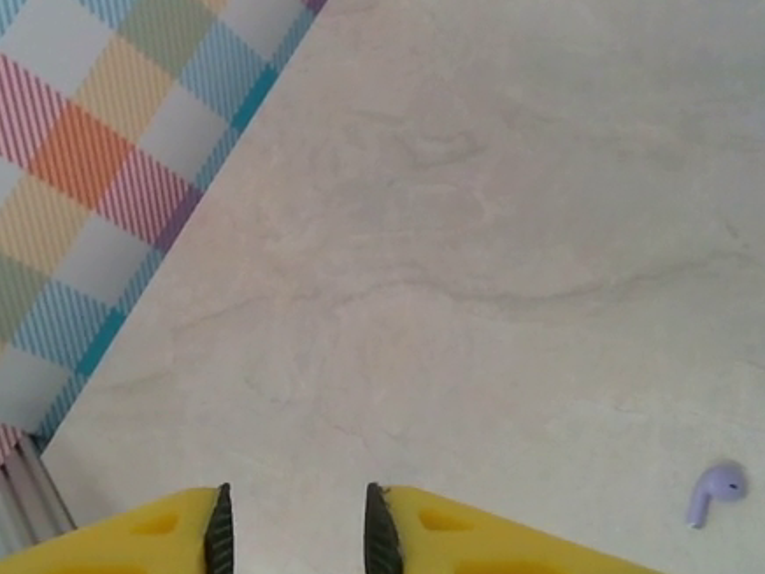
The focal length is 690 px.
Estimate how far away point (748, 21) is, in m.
0.427
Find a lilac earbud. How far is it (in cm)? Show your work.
Pixel: (716, 494)
Opposite edges: (687, 510), (742, 470)
Size in pixels = √((742 − 687)² + (510 − 470)²) = 68 px
Real size ≈ 3.2 cm
Distance from the camera = focal length × real size / size in pixels = 690 × 3.2 / 68 = 32.5 cm
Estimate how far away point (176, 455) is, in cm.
60.1
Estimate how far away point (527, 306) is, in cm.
44.0
